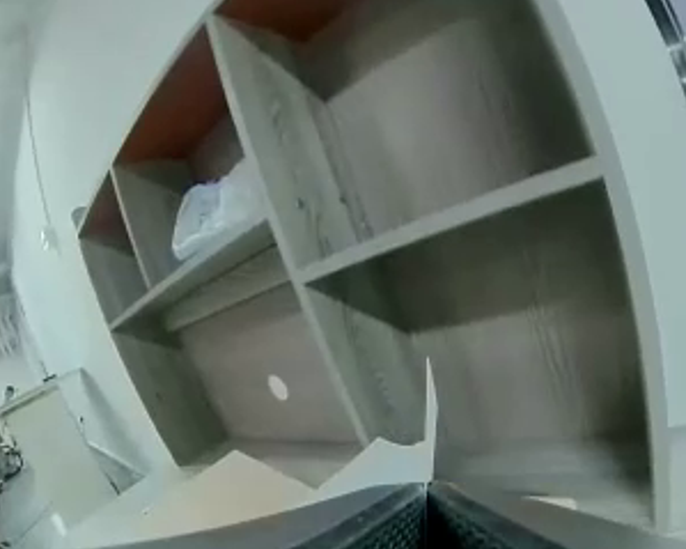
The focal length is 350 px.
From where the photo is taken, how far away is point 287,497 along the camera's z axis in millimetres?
414

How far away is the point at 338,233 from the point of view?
36.9 cm

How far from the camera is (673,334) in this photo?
0.230 meters

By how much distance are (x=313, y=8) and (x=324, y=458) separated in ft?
1.993

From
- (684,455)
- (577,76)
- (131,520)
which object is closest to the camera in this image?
(577,76)

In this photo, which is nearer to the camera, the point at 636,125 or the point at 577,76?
the point at 577,76

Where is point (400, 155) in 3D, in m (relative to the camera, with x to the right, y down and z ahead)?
(0.059, -0.130, 0.367)

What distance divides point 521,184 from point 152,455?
1759 mm

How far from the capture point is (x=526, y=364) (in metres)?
0.332

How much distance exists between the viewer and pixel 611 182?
15.3 centimetres

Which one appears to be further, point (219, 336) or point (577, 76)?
point (219, 336)

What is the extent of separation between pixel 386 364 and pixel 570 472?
0.231 metres

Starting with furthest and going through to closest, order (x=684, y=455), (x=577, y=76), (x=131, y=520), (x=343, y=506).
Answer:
(x=131, y=520), (x=684, y=455), (x=577, y=76), (x=343, y=506)

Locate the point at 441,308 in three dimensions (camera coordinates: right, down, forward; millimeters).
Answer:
(111, 39, 382)

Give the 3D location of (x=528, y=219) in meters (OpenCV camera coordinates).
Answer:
(0.176, -0.057, 0.302)

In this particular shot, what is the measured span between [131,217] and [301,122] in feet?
1.046

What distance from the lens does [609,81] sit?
227 millimetres

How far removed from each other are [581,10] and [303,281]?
13.76 inches

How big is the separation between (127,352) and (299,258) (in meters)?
0.620

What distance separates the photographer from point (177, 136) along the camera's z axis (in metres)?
0.522

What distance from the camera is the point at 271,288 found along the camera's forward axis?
53.0 centimetres

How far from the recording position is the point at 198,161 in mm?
587

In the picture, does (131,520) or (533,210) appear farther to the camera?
(131,520)
